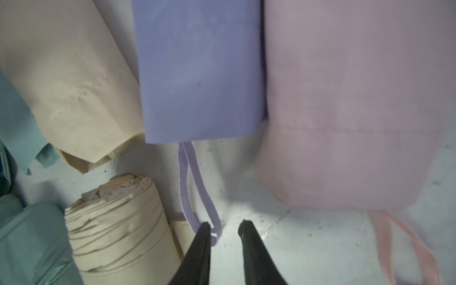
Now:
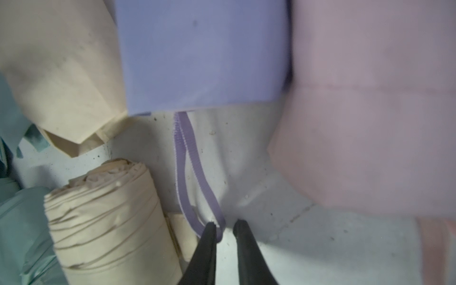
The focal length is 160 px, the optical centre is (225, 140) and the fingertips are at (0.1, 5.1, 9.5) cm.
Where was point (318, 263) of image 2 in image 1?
[300, 256]
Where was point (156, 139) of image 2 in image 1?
[160, 155]
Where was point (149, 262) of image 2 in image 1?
[157, 263]
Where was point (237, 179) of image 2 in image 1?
[231, 188]
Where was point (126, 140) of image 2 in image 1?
[132, 156]
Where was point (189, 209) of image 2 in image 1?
[192, 215]
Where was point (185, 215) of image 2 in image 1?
[188, 220]
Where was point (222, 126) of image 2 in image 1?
[218, 143]
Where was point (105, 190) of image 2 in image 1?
[120, 202]
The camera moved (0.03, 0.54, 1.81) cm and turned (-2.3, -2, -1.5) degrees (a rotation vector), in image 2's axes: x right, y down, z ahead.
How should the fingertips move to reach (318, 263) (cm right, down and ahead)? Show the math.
In image 1: (300, 256)
Lens distortion: small
With the camera's turn undone = (300, 256) rotated by (2.3, 2, 1.5) degrees = (302, 250)
Shift in x = 302 - 318 = -16 px
Pixels from centre = 302 - 225 = 77 px
Depth = (focal length × move right - pixels from centre × move ahead) / shift = (160 × 0.03 - 77 × 1.81) / (-16) = (4.8 - 139.37) / (-16) = -134.57 / (-16) = 8.4 cm
Right of the camera ≈ 4.9 cm
Down from the camera ≈ 6.0 cm
From the fingertips = (right, down, depth) - fingertips = (4.9, 6.0, 8.4) - (0.1, 5.1, 9.5) = (4.8, 0.9, -1.1) cm
Would closing now pinch that exact spot? maybe
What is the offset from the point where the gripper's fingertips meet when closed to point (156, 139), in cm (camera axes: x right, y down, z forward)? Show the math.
In image 1: (160, 155)
Lens distortion: small
With the camera's turn undone = (160, 155) rotated by (2.3, 2, 1.5) degrees = (166, 147)
Shift in x = 166 - 156 = 10 px
Pixels from centre = 166 - 225 = -59 px
Depth = (focal length × move right - pixels from centre × move ahead) / shift = (160 × 0.03 - (-59) × 1.81) / 10 = (4.8 - (-106.79)) / 10 = 111.59 / 10 = 11.2 cm
Right of the camera = (x - centre x) × depth / focal length = (156 - 225) × 11.2 / 160 = -4.8 cm
Down from the camera = (y - centre y) × depth / focal length = (139 - 140) × 11.2 / 160 = -0.1 cm
From the fingertips = (right, down, depth) - fingertips = (-4.8, -0.1, 11.2) - (0.1, 5.1, 9.5) = (-4.9, -5.2, 1.7) cm
Would closing now pinch that exact spot? no
